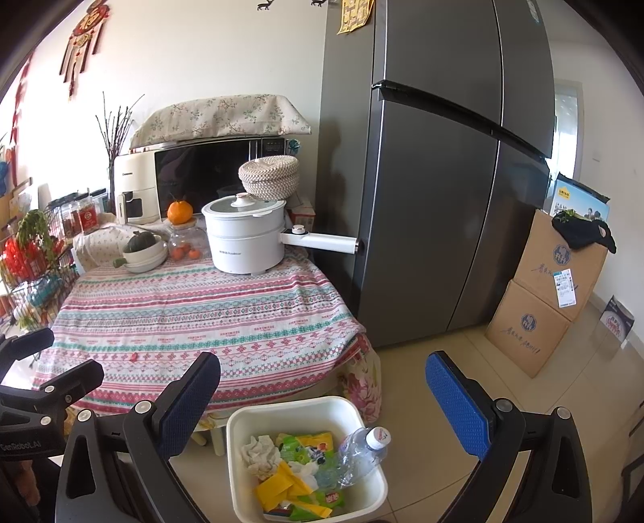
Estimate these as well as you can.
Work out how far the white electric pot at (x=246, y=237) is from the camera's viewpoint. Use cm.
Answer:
58
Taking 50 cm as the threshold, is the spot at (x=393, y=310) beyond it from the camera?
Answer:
Yep.
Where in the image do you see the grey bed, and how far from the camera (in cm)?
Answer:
Grey bed not found.
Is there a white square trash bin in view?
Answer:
Yep.
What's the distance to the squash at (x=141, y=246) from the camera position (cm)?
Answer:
62
